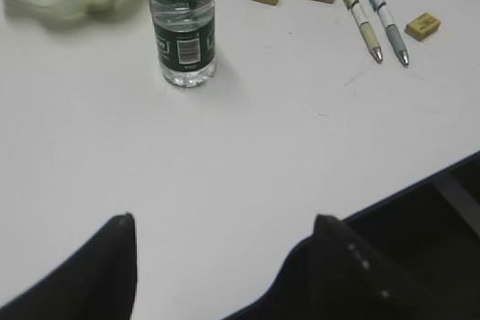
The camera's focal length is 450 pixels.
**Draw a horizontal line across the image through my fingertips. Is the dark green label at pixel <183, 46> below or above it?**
above

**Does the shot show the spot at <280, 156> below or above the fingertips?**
above

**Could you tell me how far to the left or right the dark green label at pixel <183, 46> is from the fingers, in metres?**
left by 0.031 metres

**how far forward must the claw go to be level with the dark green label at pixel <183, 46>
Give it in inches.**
12.1 inches

